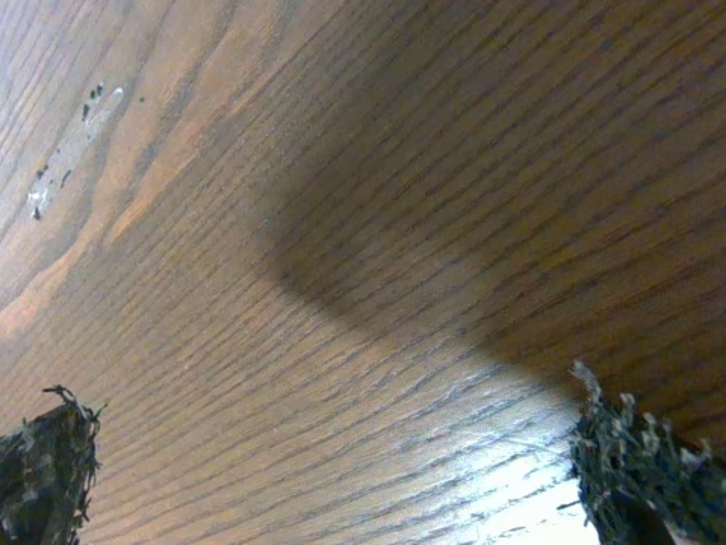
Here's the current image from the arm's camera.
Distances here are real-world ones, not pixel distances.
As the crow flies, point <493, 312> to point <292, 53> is 85 millimetres.
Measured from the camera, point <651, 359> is 95 millimetres away.
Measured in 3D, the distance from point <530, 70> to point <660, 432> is 74 millimetres.
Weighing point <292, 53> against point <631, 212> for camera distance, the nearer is point <631, 212>.
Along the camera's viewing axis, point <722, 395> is 90 millimetres out.
